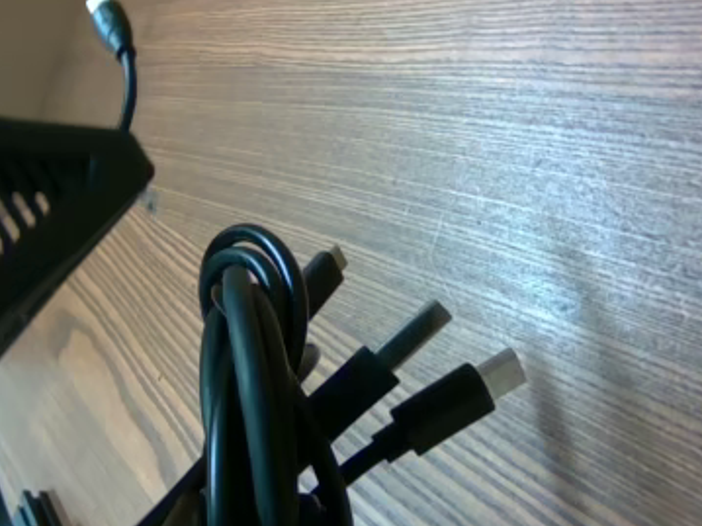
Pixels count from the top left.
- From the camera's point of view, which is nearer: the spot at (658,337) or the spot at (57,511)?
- The spot at (658,337) is in front.
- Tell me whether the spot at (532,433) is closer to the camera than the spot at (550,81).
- Yes
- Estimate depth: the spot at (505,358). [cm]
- 22.4 cm.
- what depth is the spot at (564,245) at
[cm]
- It's about 23.1 cm away.
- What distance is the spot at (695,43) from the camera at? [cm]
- Roughly 22.2 cm from the viewpoint.
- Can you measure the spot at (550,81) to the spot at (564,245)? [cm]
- Close to 6.6 cm.
